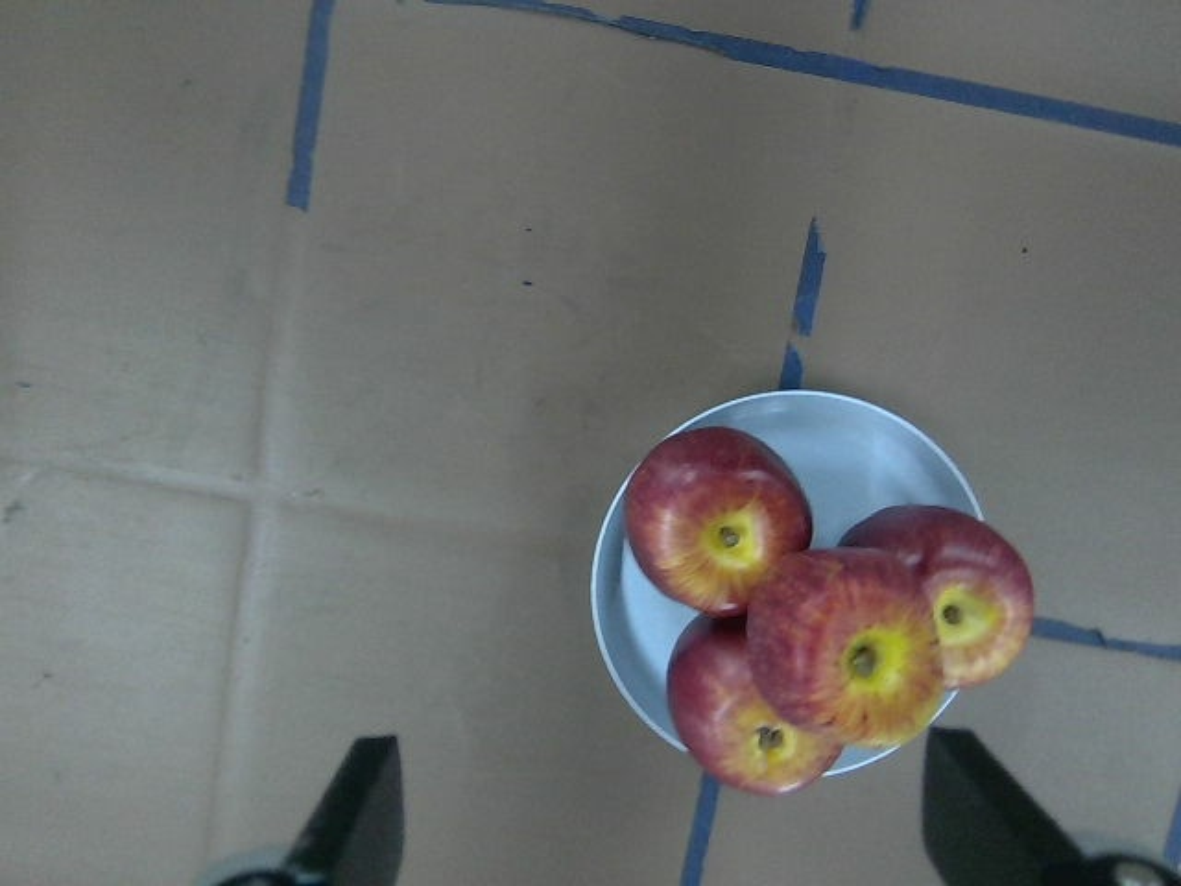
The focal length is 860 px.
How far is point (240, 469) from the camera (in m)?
0.404
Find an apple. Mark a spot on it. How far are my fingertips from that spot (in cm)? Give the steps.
Where the fingertips would meet: pixel (657, 754), depth ≈ 16.0 cm
Apple: pixel (715, 506), depth ≈ 33.4 cm
Ahead = object depth − fingertip depth = 33.4 − 16.0 = 17.4 cm
Right of the fingertips ≈ 3.5 cm
Down from the fingertips ≈ -3.4 cm
Straight-line distance = √(ahead² + right² + down²) = √(17.4² + 3.5² + (-3.4)²) = 18.1 cm
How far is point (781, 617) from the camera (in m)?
0.290
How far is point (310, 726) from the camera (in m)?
0.422
